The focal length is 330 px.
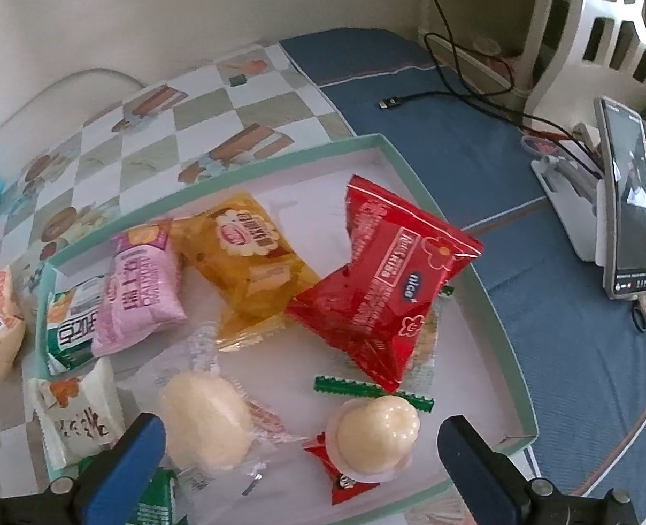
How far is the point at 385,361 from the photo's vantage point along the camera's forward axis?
0.146 meters

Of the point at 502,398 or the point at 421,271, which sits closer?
the point at 421,271

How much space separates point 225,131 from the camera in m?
0.291

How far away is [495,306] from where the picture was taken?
198 millimetres

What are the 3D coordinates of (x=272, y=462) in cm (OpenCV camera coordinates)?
(-2.7, 10.9, 15.5)

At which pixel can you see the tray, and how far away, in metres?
[480,352], 0.179 metres

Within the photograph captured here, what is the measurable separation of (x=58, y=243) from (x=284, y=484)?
296 mm

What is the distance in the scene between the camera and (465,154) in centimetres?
26.8

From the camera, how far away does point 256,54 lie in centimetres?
36.5

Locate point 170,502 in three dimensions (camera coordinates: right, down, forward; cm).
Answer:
(-8.0, 12.3, 12.4)

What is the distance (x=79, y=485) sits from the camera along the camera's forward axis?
0.050 meters

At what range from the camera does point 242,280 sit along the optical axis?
0.534ft

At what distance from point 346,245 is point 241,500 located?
0.172 m

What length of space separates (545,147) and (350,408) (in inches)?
12.77

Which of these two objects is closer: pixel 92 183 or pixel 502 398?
pixel 502 398

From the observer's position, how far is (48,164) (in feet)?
1.051

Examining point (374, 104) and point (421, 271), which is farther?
point (374, 104)

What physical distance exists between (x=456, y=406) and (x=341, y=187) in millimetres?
172
